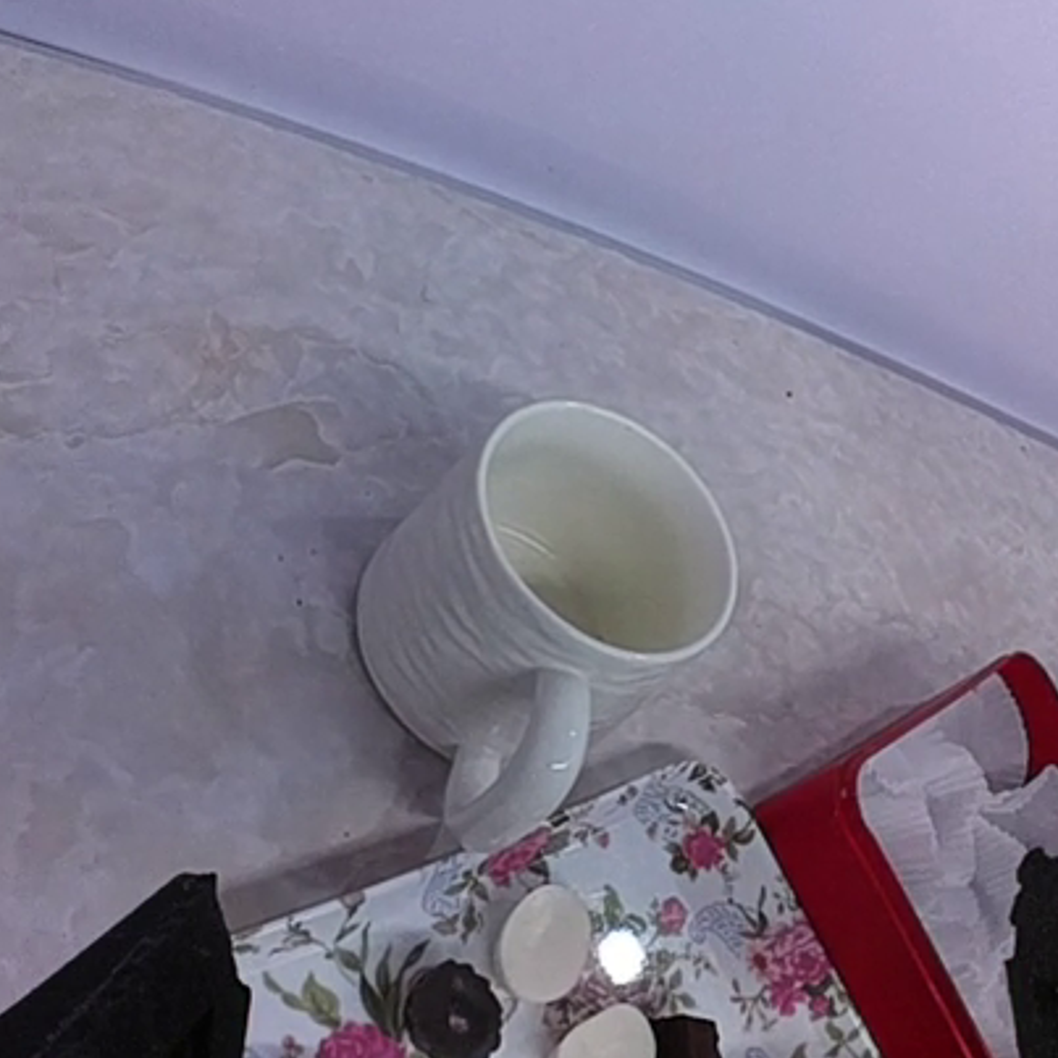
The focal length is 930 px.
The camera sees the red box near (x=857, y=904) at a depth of 11.4 in.
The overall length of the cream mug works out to 4.8 in.
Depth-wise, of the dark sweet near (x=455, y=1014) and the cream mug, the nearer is the dark sweet.
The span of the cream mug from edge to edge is 3.3 in.
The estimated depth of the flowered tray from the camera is 12.0 in.
